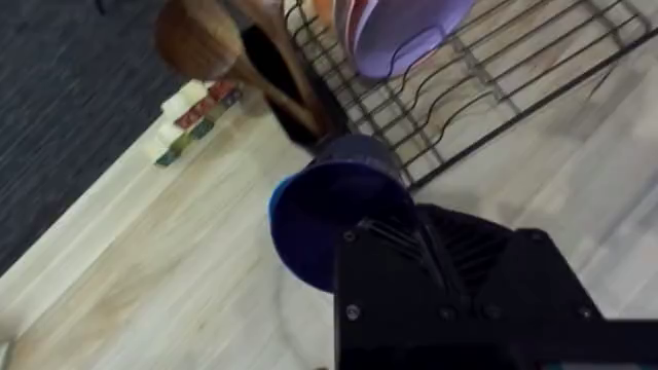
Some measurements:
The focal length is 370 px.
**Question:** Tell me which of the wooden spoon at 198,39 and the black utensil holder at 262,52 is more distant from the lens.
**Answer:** black utensil holder

